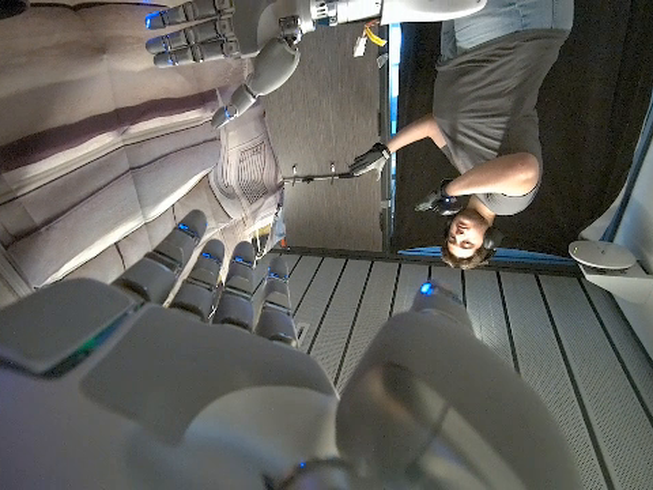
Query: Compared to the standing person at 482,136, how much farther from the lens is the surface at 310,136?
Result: 3ft
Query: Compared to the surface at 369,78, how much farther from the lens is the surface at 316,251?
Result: 2ft
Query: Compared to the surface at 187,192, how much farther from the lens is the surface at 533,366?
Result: 3ft
